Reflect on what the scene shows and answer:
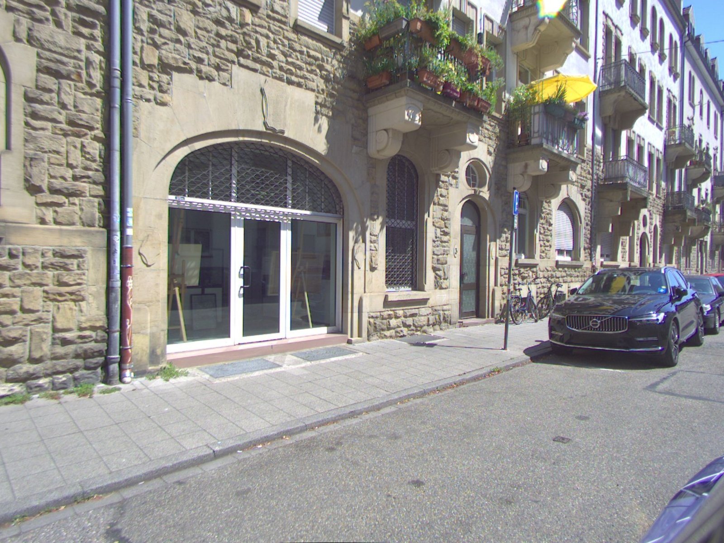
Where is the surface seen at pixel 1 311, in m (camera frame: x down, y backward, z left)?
(0.41, -4.48, 3.77)

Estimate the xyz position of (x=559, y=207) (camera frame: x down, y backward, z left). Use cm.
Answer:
(-206, -1536, -655)

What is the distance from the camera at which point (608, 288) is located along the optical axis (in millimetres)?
9959

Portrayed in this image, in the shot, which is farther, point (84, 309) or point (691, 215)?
point (691, 215)

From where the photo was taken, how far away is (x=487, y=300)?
12075 mm

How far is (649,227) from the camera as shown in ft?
75.1

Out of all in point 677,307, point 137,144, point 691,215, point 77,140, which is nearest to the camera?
point 77,140

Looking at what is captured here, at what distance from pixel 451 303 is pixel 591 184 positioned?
32.5 ft

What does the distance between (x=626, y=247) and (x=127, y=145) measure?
20.7 m

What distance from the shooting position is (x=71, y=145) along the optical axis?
16.2 ft

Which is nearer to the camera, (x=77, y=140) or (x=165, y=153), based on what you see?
(x=77, y=140)

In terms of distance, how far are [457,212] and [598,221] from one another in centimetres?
958

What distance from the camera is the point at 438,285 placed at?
10.3 m

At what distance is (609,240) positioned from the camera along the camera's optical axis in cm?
1939

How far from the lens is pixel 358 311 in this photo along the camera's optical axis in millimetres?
8460

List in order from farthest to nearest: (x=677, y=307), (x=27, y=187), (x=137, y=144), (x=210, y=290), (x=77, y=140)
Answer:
(x=210, y=290), (x=677, y=307), (x=137, y=144), (x=77, y=140), (x=27, y=187)

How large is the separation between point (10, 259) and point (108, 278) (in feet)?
3.25

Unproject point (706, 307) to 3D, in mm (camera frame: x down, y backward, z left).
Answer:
(824, -11462, -8347)

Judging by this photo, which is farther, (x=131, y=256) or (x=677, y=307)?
(x=677, y=307)

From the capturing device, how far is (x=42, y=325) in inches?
187

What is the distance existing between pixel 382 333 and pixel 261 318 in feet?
10.0

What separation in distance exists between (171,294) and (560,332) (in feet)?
22.1

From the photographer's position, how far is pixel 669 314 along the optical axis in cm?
748
